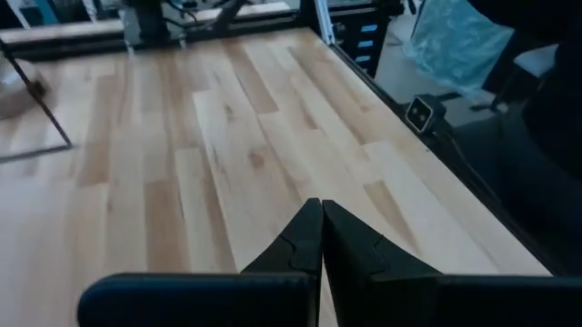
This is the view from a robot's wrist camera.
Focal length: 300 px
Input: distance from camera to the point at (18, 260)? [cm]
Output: It's about 31.2 cm away.
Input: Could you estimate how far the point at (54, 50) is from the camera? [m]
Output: It's 0.592 m away.
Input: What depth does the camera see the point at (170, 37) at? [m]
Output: That's 0.640 m.
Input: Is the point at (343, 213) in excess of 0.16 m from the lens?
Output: No.
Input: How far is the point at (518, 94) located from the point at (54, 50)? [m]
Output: It's about 2.407 m.
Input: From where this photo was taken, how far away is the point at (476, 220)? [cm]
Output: Somewhere near 36.3 cm.
